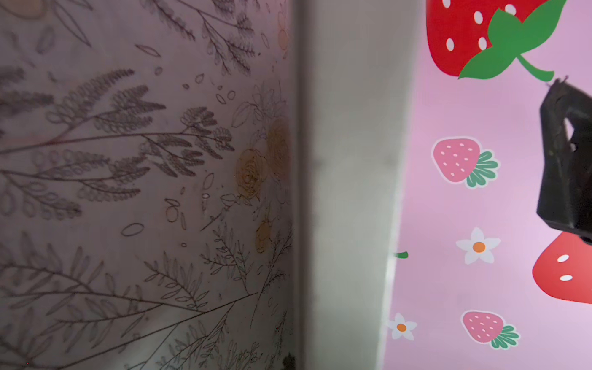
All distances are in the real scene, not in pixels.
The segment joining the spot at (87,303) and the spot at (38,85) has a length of 54 mm.
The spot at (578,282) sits 369 mm from the camera.
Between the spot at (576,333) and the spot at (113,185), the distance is 626 mm.
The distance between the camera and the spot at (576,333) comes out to 390 mm.
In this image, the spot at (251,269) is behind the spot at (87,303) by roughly 73 mm.
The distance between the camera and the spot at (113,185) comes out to 91 mm.
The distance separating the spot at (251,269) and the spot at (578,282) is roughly 504 mm.
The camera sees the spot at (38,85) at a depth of 75 mm.
